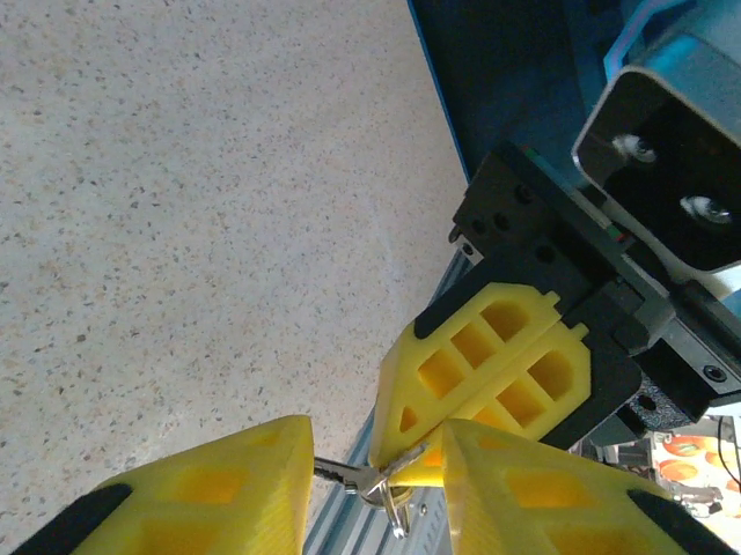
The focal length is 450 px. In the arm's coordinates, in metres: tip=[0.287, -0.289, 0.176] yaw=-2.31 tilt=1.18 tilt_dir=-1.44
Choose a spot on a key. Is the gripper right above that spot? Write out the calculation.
Key: at (361, 479)
Going straight down, the gripper lands at: (34, 429)
Error right in the image ≈ 0.024 m
Error up in the image ≈ -0.011 m
Image right, in the arm's axes = (cos(yaw), sin(yaw)) = (cos(-2.31), sin(-2.31)) = (-0.674, -0.739)
Image up, in the arm's axes = (-sin(yaw), cos(yaw)) = (0.739, -0.674)
Move = error right * image right + error up * image up = 0.024 * (-0.674, -0.739) + (-0.011) * (0.739, -0.674) = (-0.024, -0.010) m
New position = tip + move = (0.287, -0.289) + (-0.024, -0.010) = (0.263, -0.299) m
Length of the move = sqrt((-0.024)^2 + (-0.010)^2) = 0.026 m
Lined up (within 0.02 m)? 0.026 >= 0.02, so no
